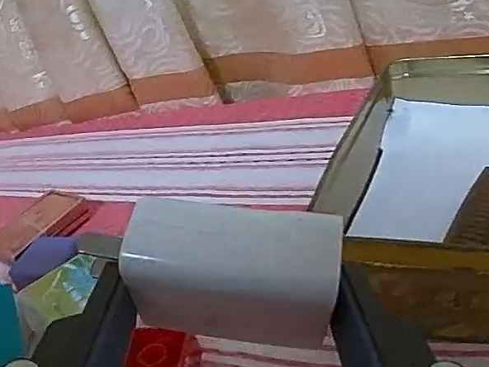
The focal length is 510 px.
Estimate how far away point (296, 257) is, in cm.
10.1
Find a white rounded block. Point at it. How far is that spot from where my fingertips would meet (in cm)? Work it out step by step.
Where the fingertips would meet: at (234, 283), depth ~ 12.9 cm
White rounded block: at (198, 266), depth ~ 10.1 cm
Ahead = object depth - fingertip depth = 10.1 - 12.9 = -2.8 cm
Right of the fingertips ~ -0.8 cm
Down from the fingertips ~ -1.1 cm
Straight-line distance = sqrt(ahead**2 + right**2 + down**2) = sqrt((-2.8)**2 + (-0.8)**2 + (-1.1)**2) = 3.1 cm
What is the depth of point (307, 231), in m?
0.10
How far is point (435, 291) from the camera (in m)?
0.18
